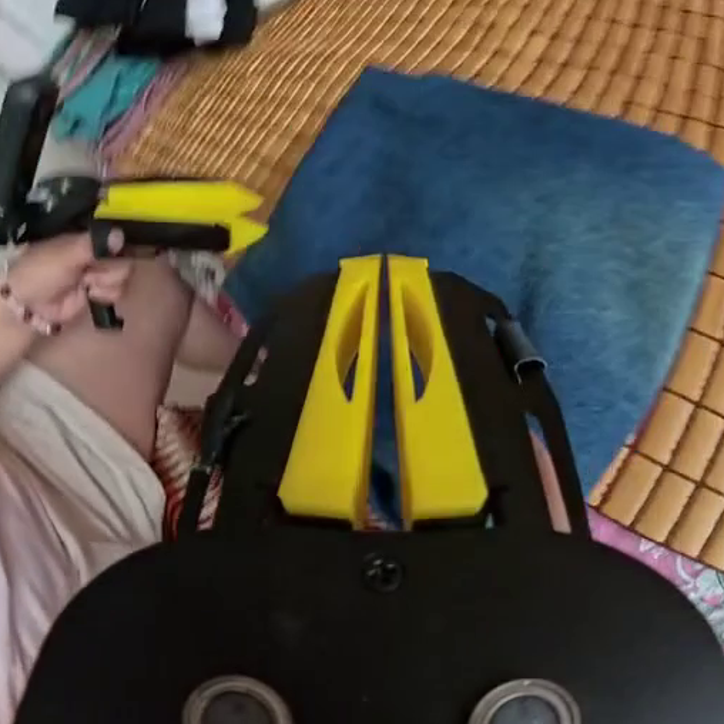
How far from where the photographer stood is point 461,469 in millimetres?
69

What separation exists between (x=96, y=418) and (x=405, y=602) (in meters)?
0.43

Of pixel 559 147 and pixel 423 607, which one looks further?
pixel 559 147

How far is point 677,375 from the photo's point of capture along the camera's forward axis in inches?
8.04

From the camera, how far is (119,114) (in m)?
0.61

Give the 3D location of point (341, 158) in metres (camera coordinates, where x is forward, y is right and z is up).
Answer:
(0.333, -0.021, 0.184)

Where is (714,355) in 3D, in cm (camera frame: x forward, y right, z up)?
(19.3, 21.8, -1.1)

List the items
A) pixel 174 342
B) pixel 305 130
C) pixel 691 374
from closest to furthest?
pixel 691 374 < pixel 305 130 < pixel 174 342

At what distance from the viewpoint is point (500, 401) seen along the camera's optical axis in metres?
0.08

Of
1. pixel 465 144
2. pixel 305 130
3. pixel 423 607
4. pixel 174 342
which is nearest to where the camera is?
pixel 423 607

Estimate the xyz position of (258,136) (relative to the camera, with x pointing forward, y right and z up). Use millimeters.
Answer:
(443, -137, 280)

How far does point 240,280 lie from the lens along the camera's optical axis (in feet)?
1.18

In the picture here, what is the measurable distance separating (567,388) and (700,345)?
0.315 ft

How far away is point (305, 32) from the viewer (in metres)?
0.47

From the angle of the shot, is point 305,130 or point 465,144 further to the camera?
point 305,130

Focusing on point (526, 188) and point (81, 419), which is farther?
point (81, 419)

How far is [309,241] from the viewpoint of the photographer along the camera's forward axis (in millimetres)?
333

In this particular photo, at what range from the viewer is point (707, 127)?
0.20m

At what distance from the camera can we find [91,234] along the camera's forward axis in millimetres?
218

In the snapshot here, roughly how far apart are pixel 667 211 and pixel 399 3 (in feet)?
1.46

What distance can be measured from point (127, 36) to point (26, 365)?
575 millimetres

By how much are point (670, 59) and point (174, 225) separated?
0.44 metres

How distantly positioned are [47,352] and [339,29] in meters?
0.56
